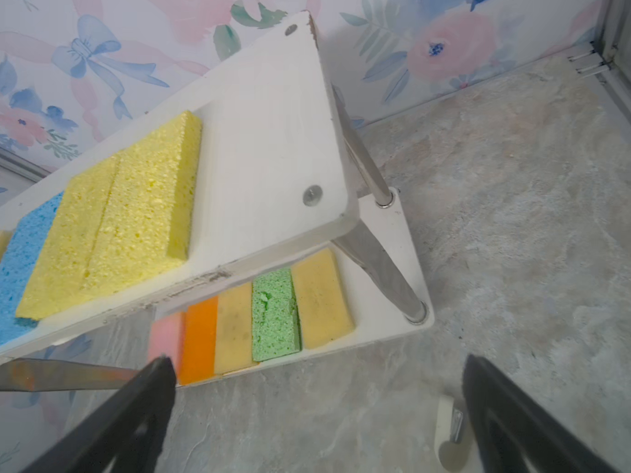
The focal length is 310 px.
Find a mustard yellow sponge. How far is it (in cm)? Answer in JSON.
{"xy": [142, 245], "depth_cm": 19.1}
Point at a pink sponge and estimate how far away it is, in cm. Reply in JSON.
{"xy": [166, 330], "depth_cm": 52.0}
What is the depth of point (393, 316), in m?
0.393
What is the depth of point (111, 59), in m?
0.541
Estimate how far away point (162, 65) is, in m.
0.552
